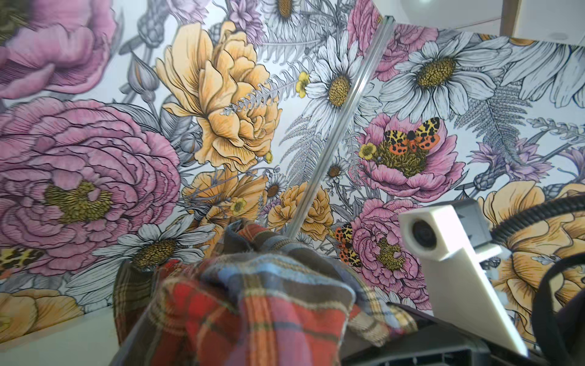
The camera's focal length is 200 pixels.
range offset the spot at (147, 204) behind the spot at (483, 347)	36.5 cm
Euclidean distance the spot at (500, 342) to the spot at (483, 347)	1.1 cm
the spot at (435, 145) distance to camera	61.2 cm
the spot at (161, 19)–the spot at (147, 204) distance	35.8 cm
